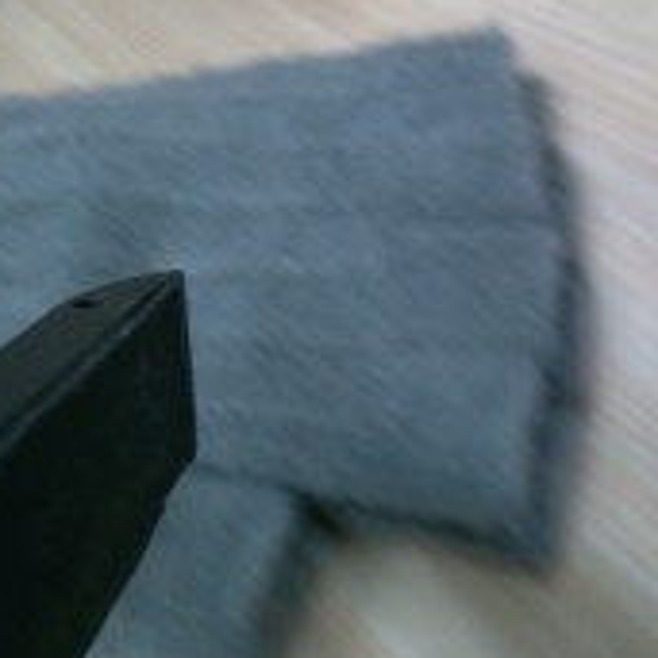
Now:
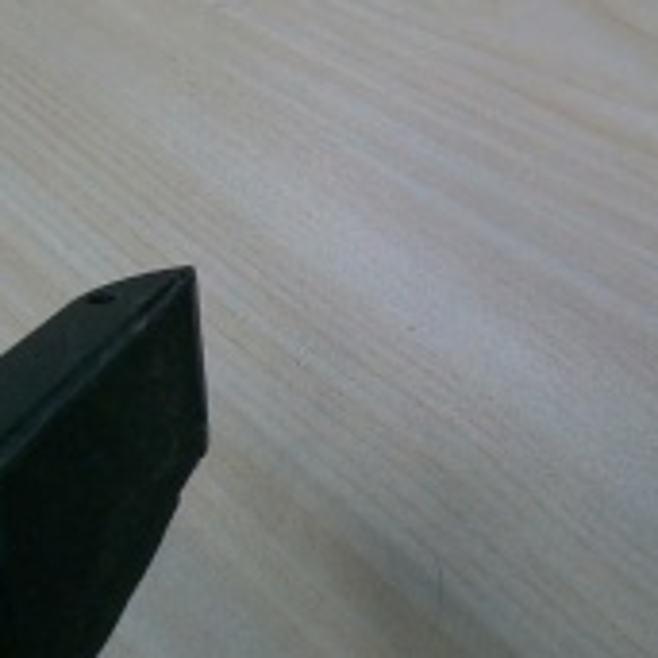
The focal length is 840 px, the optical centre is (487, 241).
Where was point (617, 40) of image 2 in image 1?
out of view
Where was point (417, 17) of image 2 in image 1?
[634, 53]
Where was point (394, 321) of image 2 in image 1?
[640, 377]
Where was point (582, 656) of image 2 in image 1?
out of view
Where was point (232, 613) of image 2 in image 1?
out of view
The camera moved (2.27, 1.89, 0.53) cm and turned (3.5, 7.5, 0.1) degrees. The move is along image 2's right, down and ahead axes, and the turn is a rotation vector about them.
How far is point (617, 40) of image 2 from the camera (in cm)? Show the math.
Same point in image 1: out of view, so can't triangulate
Depth by eye ≈ 17.4 cm
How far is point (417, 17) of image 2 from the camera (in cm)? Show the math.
Same point in image 1: (634, 53)
Lens distortion: small
With the camera's turn undone = (634, 53) rotated by (-3.5, -7.5, -0.1) degrees = (521, 108)
Shift in x = 521 - 417 = 104 px
Pixels from centre = 521 - 487 = 34 px
Depth = (focal length × move right - pixels from centre × move ahead) / shift = (840 × 2.27 - 34 × 0.53) / 104 = (1906.8 - 18.02) / 104 = 1888.78 / 104 = 18.2 cm
